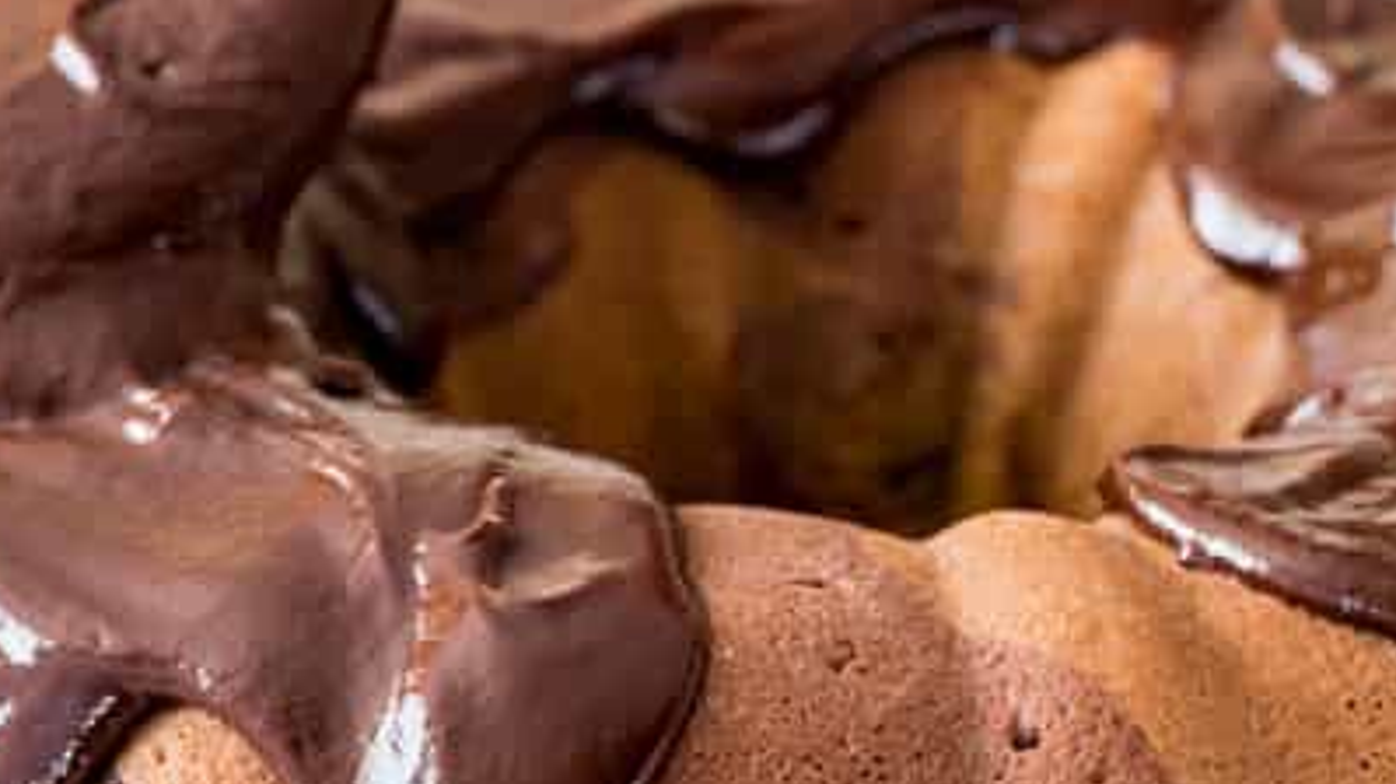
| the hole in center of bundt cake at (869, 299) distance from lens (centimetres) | 87 |
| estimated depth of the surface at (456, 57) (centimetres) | 85 |
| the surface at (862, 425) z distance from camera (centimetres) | 88 |
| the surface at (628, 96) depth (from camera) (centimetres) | 85 |
